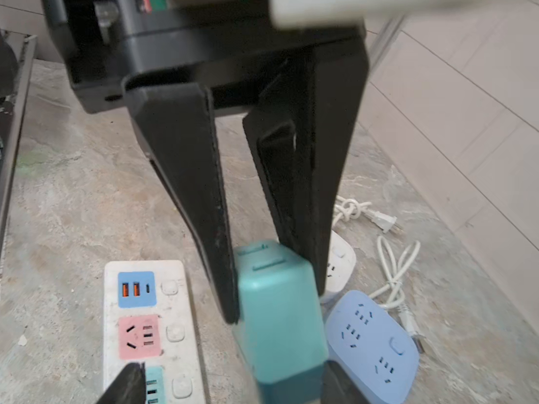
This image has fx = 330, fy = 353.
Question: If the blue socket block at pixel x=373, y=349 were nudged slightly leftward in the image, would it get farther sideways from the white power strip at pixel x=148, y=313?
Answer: No

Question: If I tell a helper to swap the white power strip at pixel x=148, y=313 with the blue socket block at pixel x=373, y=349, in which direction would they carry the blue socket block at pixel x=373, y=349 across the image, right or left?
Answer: Left

